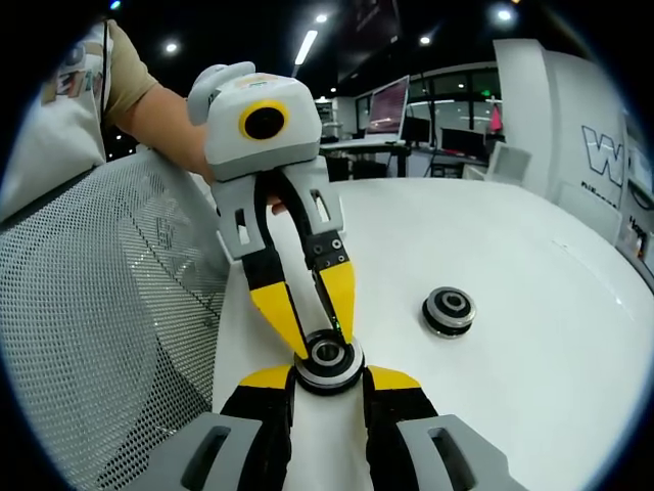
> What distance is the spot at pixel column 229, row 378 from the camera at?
About 4.7in.
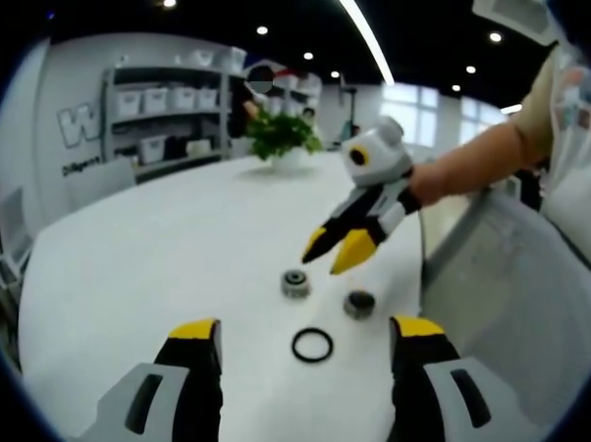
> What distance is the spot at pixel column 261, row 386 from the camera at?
About 6.0in.
